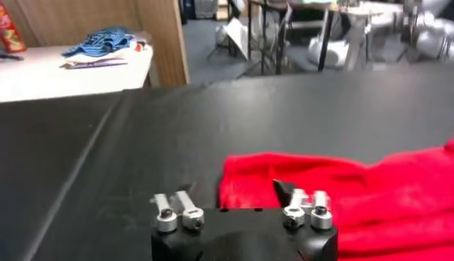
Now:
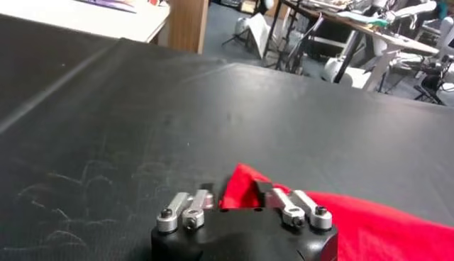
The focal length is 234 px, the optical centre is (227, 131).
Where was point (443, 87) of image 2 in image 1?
[419, 39]
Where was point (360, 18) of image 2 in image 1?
[323, 1]
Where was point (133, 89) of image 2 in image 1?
[144, 128]
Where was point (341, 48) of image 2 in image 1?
[319, 27]
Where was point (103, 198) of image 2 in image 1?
[148, 203]
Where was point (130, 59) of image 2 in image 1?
[135, 105]
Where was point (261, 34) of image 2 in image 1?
[240, 37]
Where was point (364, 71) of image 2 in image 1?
[344, 43]
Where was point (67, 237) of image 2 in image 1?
[135, 227]
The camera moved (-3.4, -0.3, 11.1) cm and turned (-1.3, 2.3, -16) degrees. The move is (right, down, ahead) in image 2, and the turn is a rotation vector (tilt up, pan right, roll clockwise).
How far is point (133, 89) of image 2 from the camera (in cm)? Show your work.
In image 1: (144, 128)
Lens distortion: small
Corrected for the turn = (144, 128) rotated by (1.3, -2.3, 16) degrees = (138, 98)
Parallax in y = 98 − 89 = 9 px, too small to triangulate
Estimated depth ≈ 33.8 cm
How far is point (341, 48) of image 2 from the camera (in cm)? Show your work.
In image 1: (319, 27)
Lens distortion: small
Corrected for the turn = (319, 27) rotated by (1.3, -2.3, 16) degrees = (335, 50)
Parallax in x = 335 − 341 = -6 px, too small to triangulate
Estimated depth ≈ 361.3 cm
